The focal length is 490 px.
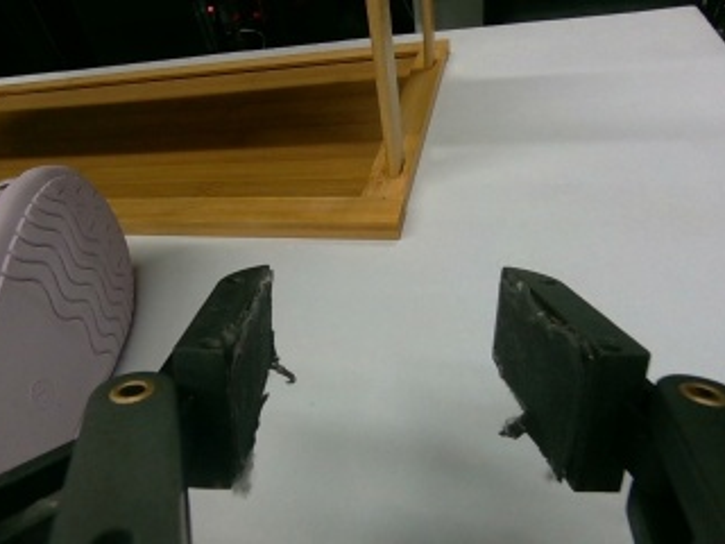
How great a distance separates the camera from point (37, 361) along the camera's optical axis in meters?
0.138

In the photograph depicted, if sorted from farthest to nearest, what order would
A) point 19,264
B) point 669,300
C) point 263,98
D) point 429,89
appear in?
point 263,98 > point 429,89 > point 669,300 > point 19,264

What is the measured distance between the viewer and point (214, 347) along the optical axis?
70mm

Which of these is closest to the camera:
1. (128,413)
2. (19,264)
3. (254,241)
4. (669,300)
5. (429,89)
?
(128,413)

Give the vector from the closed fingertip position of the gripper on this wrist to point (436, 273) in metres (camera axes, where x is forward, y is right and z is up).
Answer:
(0.087, 0.025, 0.006)

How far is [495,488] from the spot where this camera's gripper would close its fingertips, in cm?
6.5

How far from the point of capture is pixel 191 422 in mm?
71

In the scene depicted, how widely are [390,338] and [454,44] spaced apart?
298 millimetres

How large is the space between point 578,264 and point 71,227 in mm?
186

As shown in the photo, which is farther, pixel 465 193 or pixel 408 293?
pixel 465 193

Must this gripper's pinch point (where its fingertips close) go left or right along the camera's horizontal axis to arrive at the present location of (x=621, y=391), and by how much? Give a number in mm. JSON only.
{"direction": "right", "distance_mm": 33}

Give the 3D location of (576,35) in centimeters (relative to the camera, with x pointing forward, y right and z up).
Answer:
(36.3, 15.5, 17.2)

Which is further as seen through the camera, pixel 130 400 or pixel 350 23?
pixel 350 23

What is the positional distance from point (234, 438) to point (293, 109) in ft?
0.954

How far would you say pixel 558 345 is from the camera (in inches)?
3.08

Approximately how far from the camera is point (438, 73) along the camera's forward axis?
0.327m

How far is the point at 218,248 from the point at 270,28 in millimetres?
1974

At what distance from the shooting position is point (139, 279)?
0.226m

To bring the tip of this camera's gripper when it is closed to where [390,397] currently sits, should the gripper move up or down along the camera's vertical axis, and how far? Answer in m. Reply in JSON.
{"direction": "down", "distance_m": 0.034}

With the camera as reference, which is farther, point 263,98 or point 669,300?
point 263,98

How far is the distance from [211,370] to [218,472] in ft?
0.055

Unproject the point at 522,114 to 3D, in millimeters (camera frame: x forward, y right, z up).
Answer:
(286, 91, 90)

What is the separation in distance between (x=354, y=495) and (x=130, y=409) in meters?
0.092

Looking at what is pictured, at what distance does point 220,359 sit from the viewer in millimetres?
69

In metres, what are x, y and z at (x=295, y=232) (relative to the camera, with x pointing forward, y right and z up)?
(0.229, -0.031, 0.018)

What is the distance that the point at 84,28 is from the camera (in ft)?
4.559

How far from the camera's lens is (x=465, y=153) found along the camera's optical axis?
263mm
